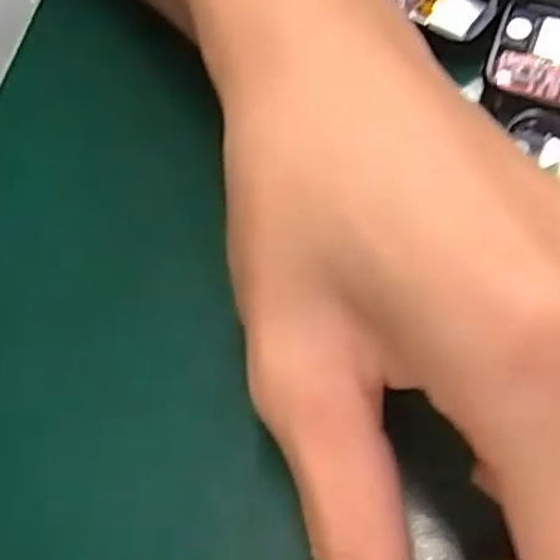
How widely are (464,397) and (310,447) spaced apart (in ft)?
0.125

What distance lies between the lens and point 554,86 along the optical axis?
0.203m

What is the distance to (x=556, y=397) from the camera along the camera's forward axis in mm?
100

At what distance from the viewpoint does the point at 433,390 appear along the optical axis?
0.369 feet

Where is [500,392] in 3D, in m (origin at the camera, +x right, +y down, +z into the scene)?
(0.033, 0.017, 0.102)

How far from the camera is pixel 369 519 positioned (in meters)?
0.130

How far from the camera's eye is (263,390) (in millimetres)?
137

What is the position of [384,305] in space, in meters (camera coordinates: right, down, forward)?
(0.018, 0.004, 0.120)

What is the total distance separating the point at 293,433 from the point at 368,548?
0.025 meters

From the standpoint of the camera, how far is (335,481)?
0.436 feet

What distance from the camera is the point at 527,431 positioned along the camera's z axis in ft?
0.338

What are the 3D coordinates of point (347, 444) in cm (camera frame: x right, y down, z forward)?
(1.3, 3.1, 13.3)

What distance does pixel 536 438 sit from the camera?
0.337 ft

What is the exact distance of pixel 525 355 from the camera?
99 mm
